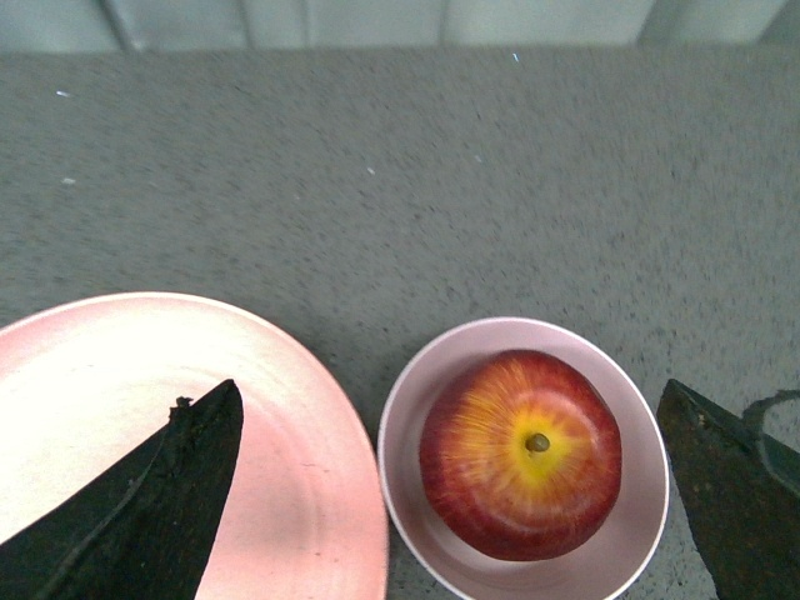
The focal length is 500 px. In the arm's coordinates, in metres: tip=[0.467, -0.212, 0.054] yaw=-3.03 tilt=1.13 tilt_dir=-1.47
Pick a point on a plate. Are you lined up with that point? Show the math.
Plate: pixel (95, 369)
Spot straight below the gripper: (407, 519)
Error right in the image ≈ -0.151 m
Error up in the image ≈ 0.068 m
Image right, in the arm's axes = (cos(yaw), sin(yaw)) = (cos(-3.03), sin(-3.03)) = (-0.994, -0.111)
Image up, in the arm's axes = (-sin(yaw), cos(yaw)) = (0.111, -0.994)
Move = error right × image right + error up × image up = -0.151 × (-0.994, -0.111) + 0.068 × (0.111, -0.994) = (0.158, -0.051) m
New position = tip + move = (0.467, -0.212) + (0.158, -0.051) = (0.625, -0.263) m
Distance to move = √(0.158² + (-0.051)²) = 0.166 m
Lined up (within 0.02 m)? 0.166 ≥ 0.02, so no
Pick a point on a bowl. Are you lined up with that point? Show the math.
Bowl: pixel (598, 569)
Spot straight below the gripper: (407, 519)
Error right in the image ≈ 0.079 m
Error up in the image ≈ -0.014 m
Image right, in the arm's axes = (cos(yaw), sin(yaw)) = (cos(-3.03), sin(-3.03)) = (-0.994, -0.111)
Image up, in the arm's axes = (-sin(yaw), cos(yaw)) = (0.111, -0.994)
Move = error right × image right + error up × image up = 0.079 × (-0.994, -0.111) + (-0.014) × (0.111, -0.994) = (-0.080, 0.005) m
New position = tip + move = (0.467, -0.212) + (-0.080, 0.005) = (0.387, -0.207) m
Distance to move = √((-0.080)² + 0.005²) = 0.080 m
Lined up (within 0.02 m)? 0.080 ≥ 0.02, so no
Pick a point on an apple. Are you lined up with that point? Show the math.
Apple: pixel (520, 449)
Spot straight below the gripper: (407, 519)
Error right in the image ≈ 0.038 m
Error up in the image ≈ 0.019 m
Image right, in the arm's axes = (cos(yaw), sin(yaw)) = (cos(-3.03), sin(-3.03)) = (-0.994, -0.111)
Image up, in the arm's axes = (-sin(yaw), cos(yaw)) = (0.111, -0.994)
Move = error right × image right + error up × image up = 0.038 × (-0.994, -0.111) + 0.019 × (0.111, -0.994) = (-0.036, -0.023) m
New position = tip + move = (0.467, -0.212) + (-0.036, -0.023) = (0.431, -0.235) m
Distance to move = √((-0.036)² + (-0.023)²) = 0.043 m
Lined up (within 0.02 m)? 0.043 ≥ 0.02, so no
